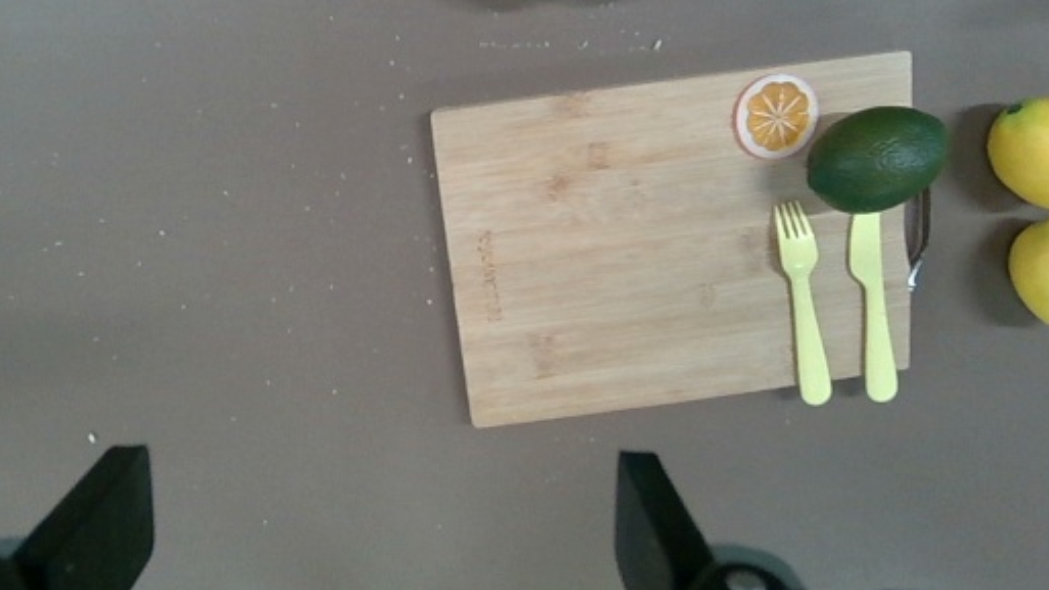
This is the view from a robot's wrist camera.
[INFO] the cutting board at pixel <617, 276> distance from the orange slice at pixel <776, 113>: 16 centimetres
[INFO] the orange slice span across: 6 centimetres
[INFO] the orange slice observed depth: 53 centimetres
